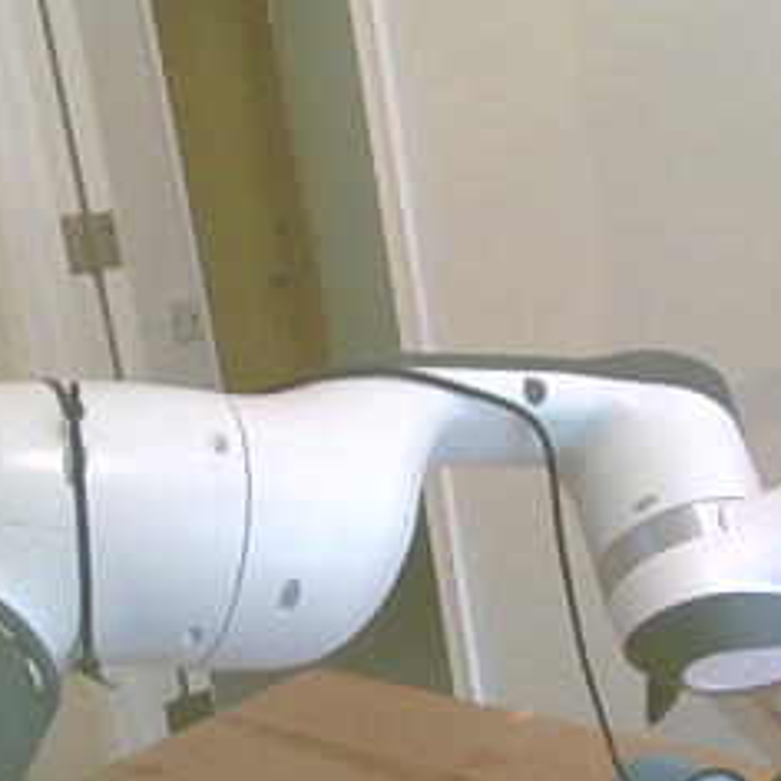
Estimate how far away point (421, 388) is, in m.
0.557
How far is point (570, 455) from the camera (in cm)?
66.0
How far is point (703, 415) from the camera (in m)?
0.650
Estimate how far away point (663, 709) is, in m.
0.883
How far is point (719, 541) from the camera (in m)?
0.605
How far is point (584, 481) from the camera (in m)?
0.657
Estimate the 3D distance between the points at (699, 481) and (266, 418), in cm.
23.6
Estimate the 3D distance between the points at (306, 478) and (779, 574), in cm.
24.3
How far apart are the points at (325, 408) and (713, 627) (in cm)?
21.2
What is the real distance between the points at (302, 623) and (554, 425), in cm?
20.7
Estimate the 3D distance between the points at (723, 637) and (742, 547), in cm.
4.2
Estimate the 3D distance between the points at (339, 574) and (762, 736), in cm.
40.0
